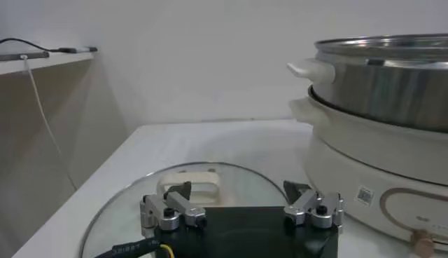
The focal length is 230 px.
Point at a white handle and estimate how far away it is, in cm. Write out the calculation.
Position in the image: (309, 113)
Edges: (301, 121), (315, 106)
Apparent span = √((315 − 301)² + (121 − 106)²) = 21 px
Actual span ≈ 2.9 cm
Depth = focal length × actual span ÷ apparent span = 230 × 2.9 ÷ 21 = 31.8 cm
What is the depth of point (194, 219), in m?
0.15
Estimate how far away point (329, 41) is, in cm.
38.0
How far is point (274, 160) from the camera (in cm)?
45.6
